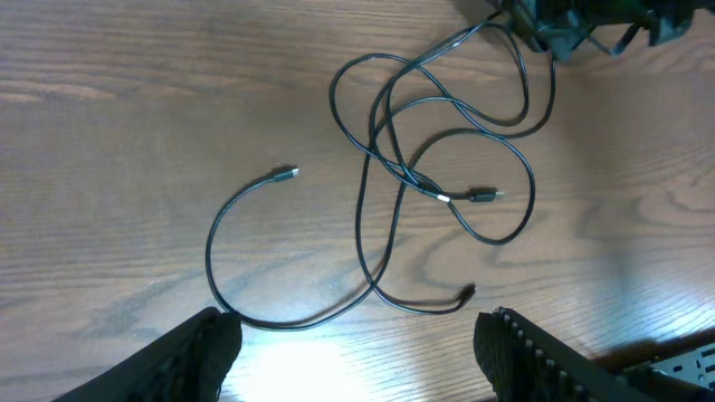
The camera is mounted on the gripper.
can u tell if the small plug at (x=483, y=194) is left or right of gripper
Tell me briefly.
Answer: Right, that's it.
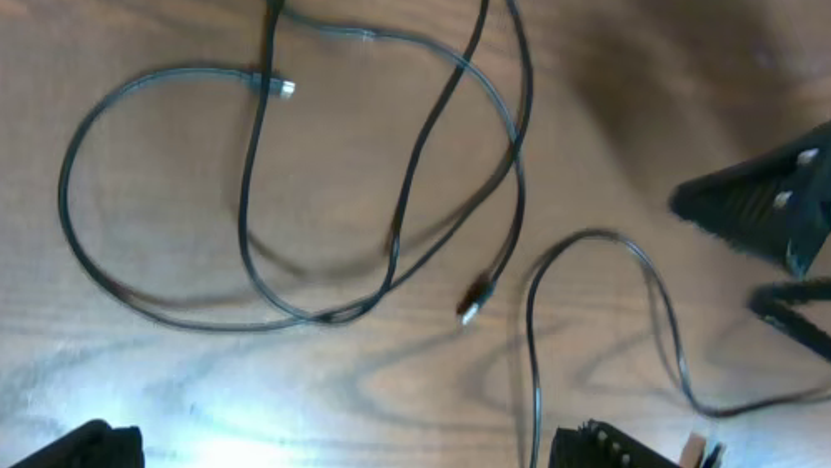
can u tell if the small plug at (x=482, y=288) is left or right of gripper
Tell me briefly.
Answer: Right, that's it.
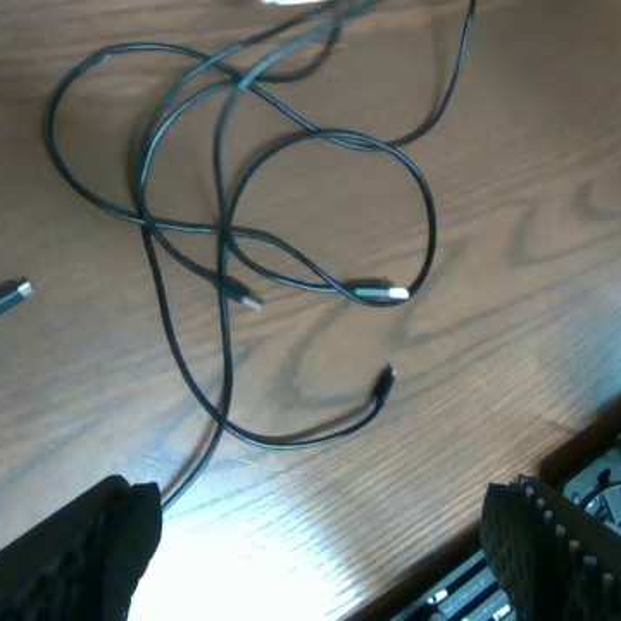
can u tell if the small plug at (x=12, y=292) is left or right of gripper
Tell me briefly.
Answer: Left, that's it.
